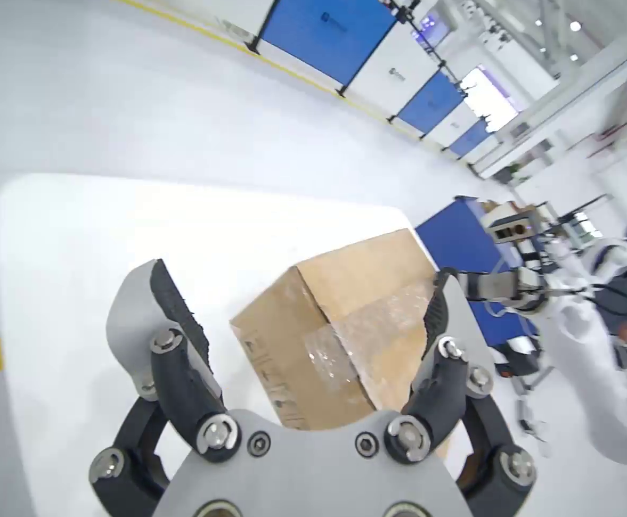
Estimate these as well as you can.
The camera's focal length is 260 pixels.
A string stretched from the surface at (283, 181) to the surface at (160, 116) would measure seventy-eight centimetres.
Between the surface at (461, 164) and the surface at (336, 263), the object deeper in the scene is the surface at (461, 164).
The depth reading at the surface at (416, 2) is three hundred nine centimetres.
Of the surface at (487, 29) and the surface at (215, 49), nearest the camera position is the surface at (215, 49).
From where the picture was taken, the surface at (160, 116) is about one hundred thirty-five centimetres away.
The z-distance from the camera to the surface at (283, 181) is one hundred seventy-five centimetres.
